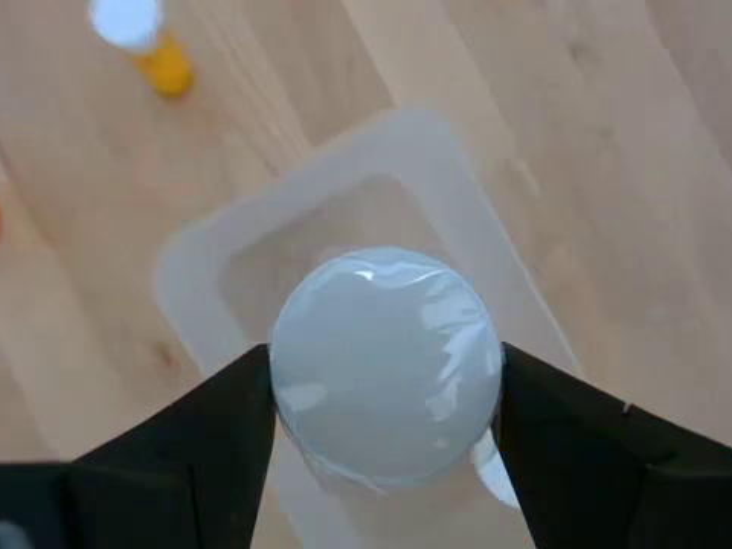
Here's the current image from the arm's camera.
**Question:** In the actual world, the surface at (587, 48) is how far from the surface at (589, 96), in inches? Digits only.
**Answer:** 1.0

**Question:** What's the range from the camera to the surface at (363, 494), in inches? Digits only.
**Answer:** 9.6

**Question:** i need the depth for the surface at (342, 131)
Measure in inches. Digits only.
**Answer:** 9.7

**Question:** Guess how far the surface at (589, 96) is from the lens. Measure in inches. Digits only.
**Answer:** 10.1

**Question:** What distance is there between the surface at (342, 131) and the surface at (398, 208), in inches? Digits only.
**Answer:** 1.9

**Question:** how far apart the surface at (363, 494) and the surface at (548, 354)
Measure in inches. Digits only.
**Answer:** 4.6

